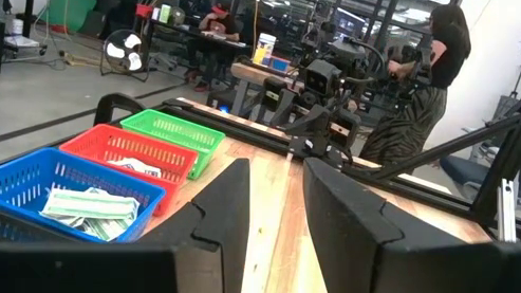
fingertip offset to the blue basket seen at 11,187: 25.5 centimetres left, then 13.3 centimetres down, then 20.6 centimetres forward
